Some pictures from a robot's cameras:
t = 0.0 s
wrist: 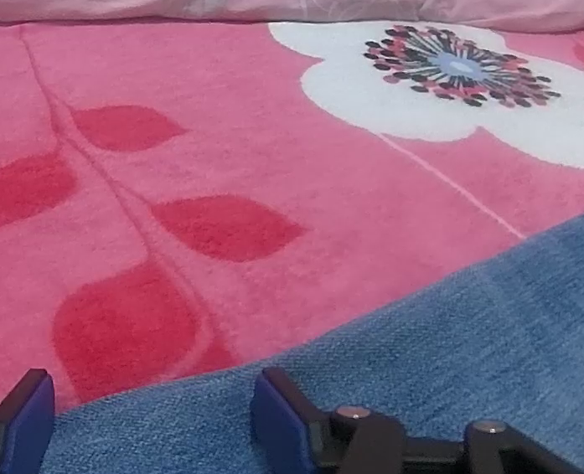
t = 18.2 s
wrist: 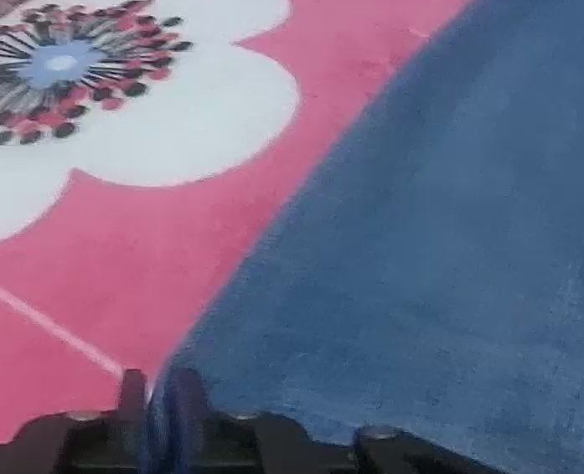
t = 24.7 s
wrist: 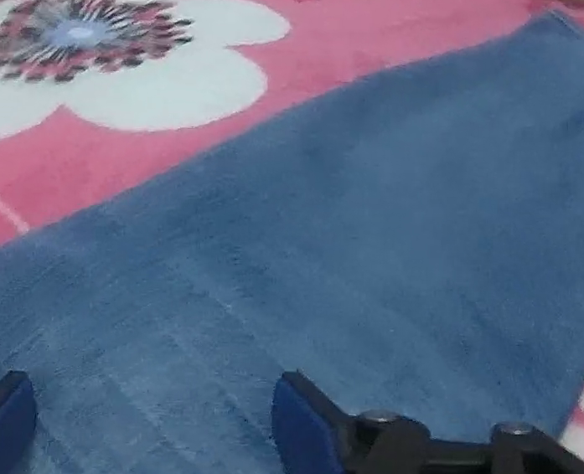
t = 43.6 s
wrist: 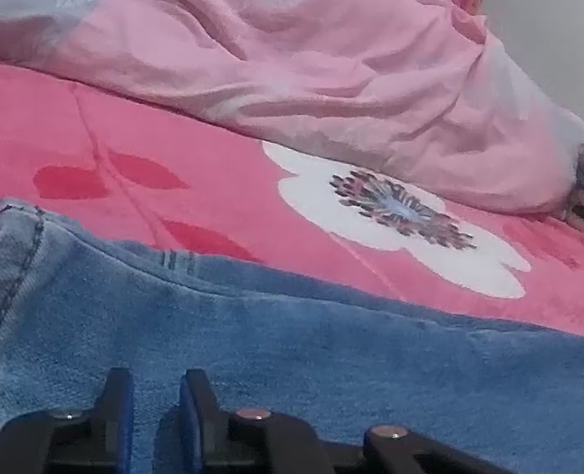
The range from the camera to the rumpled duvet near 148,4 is 55 centimetres.
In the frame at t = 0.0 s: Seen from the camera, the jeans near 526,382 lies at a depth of 16 centimetres.
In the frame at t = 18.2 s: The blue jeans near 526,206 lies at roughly 20 centimetres from the camera.
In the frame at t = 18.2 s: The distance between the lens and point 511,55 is 27 centimetres.
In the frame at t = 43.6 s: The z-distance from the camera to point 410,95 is 63 centimetres.
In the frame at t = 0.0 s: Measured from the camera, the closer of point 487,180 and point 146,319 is point 146,319.
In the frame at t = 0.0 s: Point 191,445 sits 14 centimetres from the camera.
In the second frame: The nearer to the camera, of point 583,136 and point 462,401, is point 462,401.
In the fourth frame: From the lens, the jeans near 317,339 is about 20 centimetres away.
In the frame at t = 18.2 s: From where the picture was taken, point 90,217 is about 22 centimetres away.
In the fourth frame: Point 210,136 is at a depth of 49 centimetres.
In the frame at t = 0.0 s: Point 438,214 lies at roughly 25 centimetres from the camera.
